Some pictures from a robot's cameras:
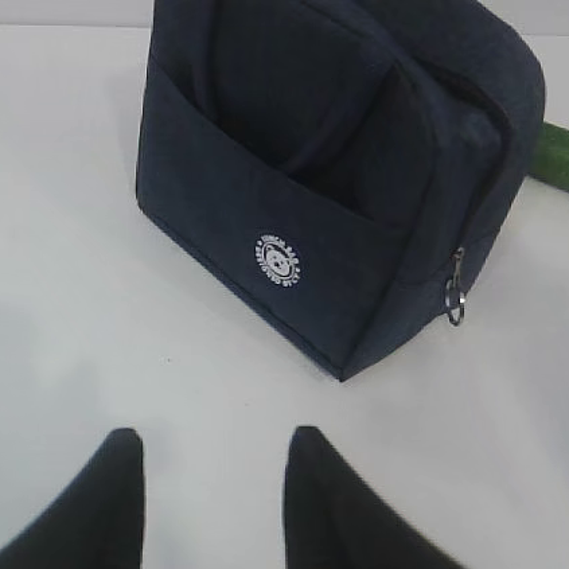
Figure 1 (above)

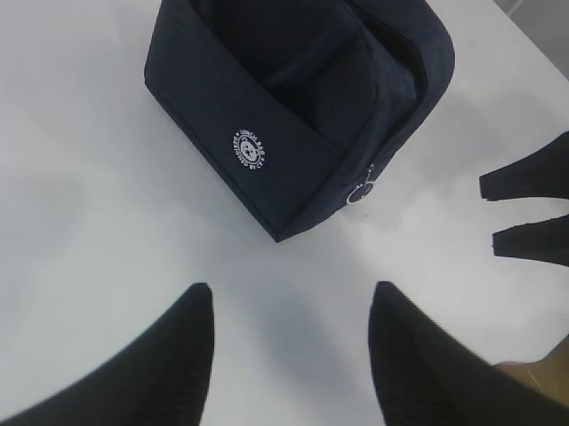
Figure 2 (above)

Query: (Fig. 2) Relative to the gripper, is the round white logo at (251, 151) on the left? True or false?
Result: true
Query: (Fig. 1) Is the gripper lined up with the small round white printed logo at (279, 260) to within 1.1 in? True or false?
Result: false
